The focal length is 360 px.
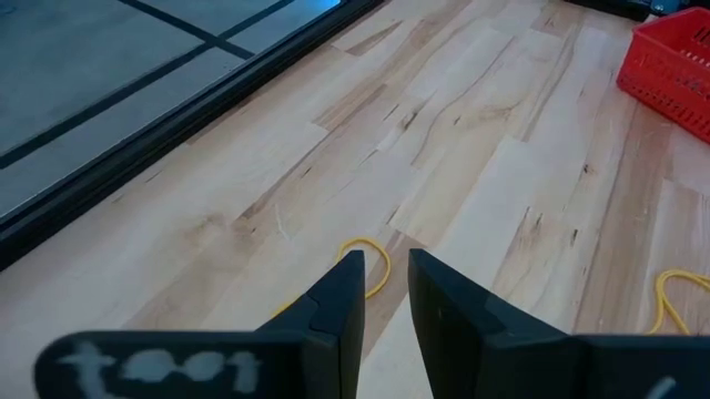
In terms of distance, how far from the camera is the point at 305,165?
298 millimetres

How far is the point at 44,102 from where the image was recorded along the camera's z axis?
1.622 m

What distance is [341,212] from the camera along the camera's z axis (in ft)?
0.890

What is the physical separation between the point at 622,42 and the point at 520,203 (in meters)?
0.322

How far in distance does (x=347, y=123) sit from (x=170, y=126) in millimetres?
152

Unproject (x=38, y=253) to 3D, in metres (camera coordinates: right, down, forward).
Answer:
(-0.217, 0.034, 0.242)

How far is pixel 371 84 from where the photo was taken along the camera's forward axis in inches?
14.52

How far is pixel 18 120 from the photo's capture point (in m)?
1.547

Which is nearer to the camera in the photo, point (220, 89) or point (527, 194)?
point (527, 194)

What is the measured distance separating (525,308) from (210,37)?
2239mm

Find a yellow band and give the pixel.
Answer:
[375, 257]

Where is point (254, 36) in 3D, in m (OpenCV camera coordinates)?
(-0.580, -0.947, 2.019)

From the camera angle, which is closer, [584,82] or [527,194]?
[527,194]

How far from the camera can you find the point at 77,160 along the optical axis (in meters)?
1.407

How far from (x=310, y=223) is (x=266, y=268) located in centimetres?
4.5

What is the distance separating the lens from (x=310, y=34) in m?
0.398

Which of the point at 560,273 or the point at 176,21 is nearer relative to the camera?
the point at 560,273

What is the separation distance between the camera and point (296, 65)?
15.14 inches
